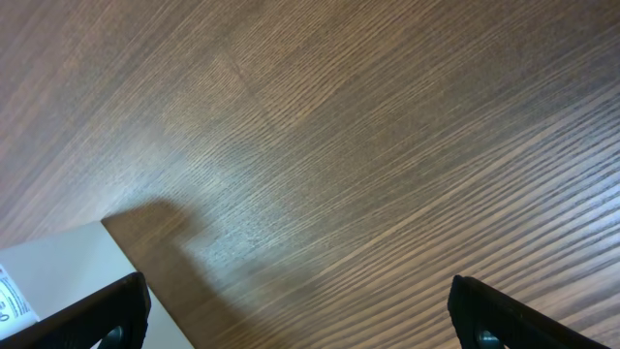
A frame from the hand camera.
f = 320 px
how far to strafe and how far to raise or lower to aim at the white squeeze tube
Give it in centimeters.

Move 24.1 centimetres left and 14.5 centimetres down to align with the white squeeze tube.

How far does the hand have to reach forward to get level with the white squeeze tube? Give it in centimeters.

About 11.3 centimetres along the axis.

